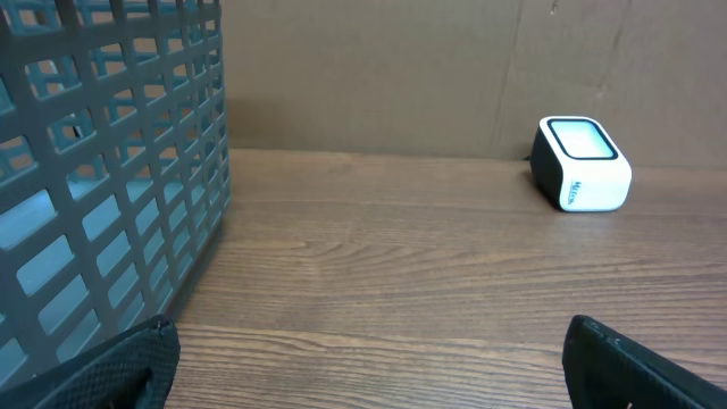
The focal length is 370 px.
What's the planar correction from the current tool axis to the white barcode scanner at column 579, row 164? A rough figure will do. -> Move the gripper 26 centimetres right and 8 centimetres down.
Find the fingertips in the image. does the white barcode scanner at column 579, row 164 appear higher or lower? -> The white barcode scanner at column 579, row 164 is higher in the image.
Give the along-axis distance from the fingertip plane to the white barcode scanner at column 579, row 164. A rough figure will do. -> Around 35 centimetres to go.
